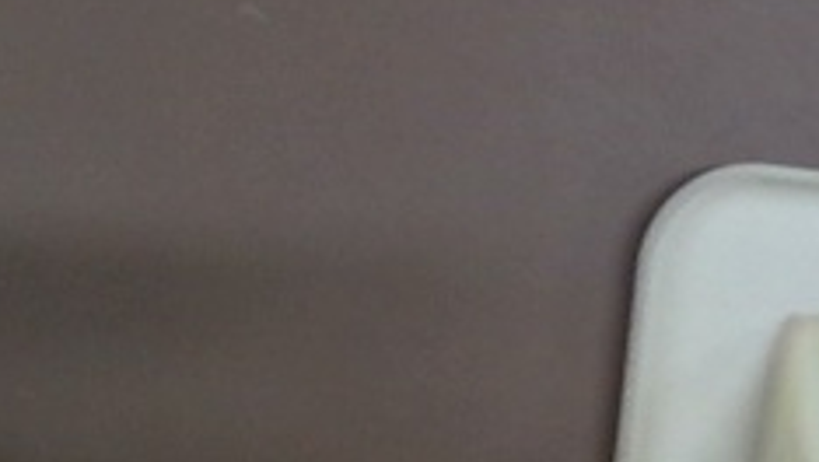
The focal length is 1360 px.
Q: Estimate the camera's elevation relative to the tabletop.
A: About 0.41 m.
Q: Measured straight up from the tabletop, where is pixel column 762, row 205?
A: About 0.00 m.
